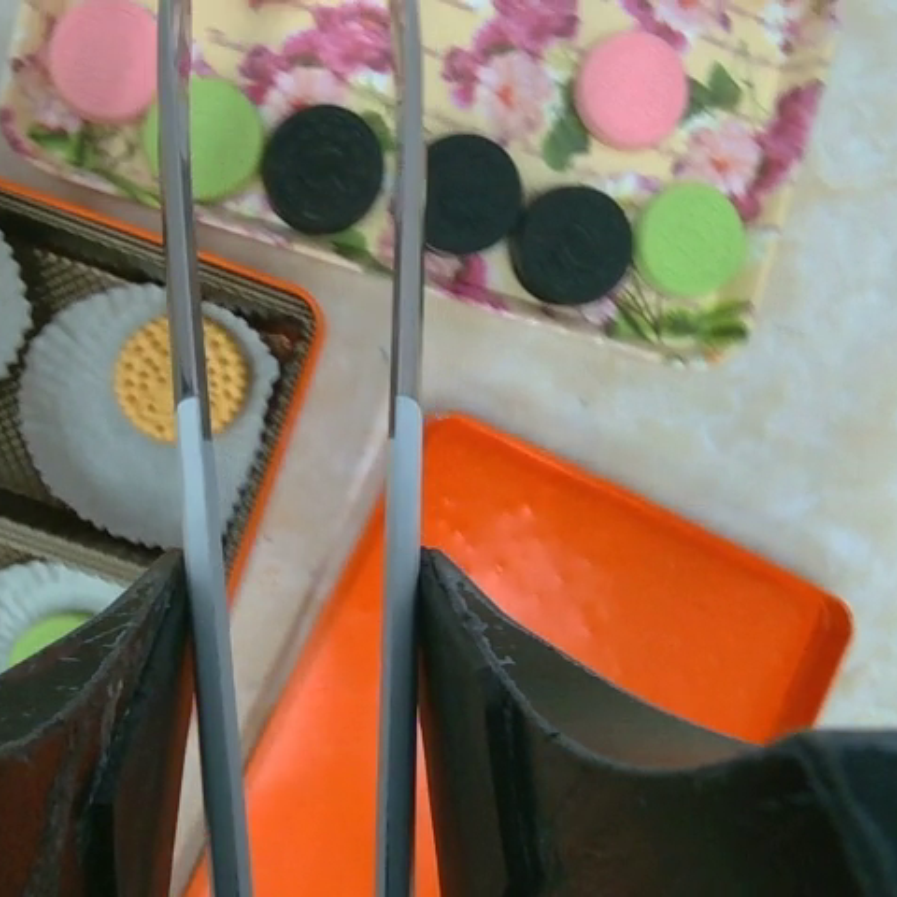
Q1. The floral board at pixel (299,51): which way does the pink cookie at pixel (630,92) have to move to get there, right or left? Format: JSON
A1. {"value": "left"}

Q2. For alignment with the gripper, which side of the frame should the green cookie at pixel (223,116) be shifted toward? Format: JSON
A2. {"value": "right"}

Q3. Which side of the black cookie at pixel (322,167) is the pink cookie at pixel (630,92) on in the image, left or right? Format: JSON
A3. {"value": "right"}

Q4. If the camera-carrying gripper advances 0.37 meters, do the fingertips travel past the point even with the black cookie at pixel (322,167)? Format: JSON
A4. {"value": true}

